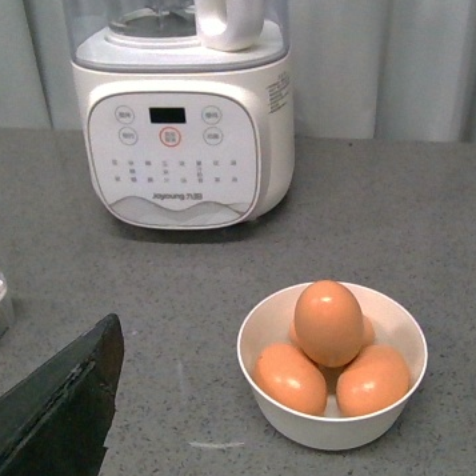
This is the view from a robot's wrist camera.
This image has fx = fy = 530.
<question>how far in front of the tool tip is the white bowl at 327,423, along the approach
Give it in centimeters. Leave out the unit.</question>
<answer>12.0</answer>
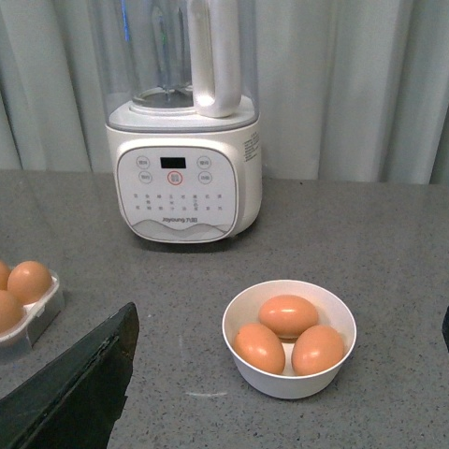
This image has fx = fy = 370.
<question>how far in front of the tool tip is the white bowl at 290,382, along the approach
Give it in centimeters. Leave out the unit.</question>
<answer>11.8</answer>
